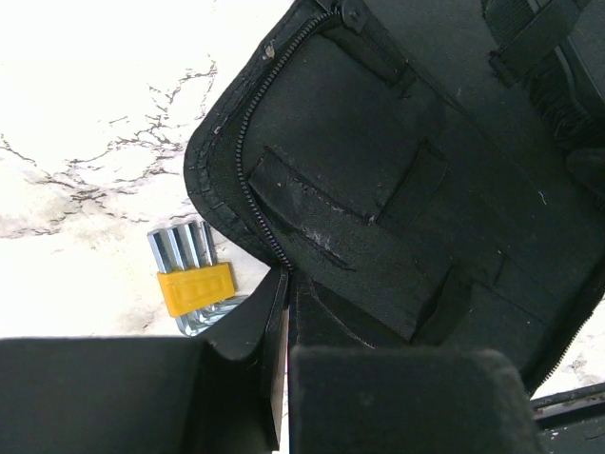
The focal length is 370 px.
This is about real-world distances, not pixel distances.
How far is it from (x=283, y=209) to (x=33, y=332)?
0.14 m

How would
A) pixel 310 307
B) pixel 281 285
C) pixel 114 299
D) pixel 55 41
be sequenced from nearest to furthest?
pixel 310 307, pixel 281 285, pixel 55 41, pixel 114 299

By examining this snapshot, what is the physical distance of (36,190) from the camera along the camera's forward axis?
0.17 metres

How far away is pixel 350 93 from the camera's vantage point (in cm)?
16.2

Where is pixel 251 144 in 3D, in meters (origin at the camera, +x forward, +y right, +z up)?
(0.162, -0.022, 0.036)

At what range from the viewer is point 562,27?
158mm

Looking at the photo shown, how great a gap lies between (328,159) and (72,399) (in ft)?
0.48

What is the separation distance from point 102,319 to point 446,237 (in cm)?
17.7

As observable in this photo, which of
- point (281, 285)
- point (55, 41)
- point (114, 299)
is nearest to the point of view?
point (281, 285)

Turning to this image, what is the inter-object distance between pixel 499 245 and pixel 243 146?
137 mm

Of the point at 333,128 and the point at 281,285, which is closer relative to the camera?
the point at 281,285

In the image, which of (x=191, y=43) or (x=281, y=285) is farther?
(x=191, y=43)

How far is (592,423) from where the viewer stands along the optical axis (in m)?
0.23

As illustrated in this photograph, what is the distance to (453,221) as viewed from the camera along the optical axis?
18.2cm

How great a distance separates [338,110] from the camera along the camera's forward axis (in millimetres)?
163

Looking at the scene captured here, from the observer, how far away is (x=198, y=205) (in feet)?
0.56

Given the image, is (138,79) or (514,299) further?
(514,299)

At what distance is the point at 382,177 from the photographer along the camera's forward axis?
17.2cm

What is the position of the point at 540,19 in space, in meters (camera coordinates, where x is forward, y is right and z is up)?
(0.157, 0.101, 0.088)

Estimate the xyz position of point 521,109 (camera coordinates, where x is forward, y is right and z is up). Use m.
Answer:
(0.172, 0.102, 0.054)

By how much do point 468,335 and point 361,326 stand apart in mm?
62

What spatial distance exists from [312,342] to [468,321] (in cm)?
14.7

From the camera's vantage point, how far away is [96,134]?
0.527 feet
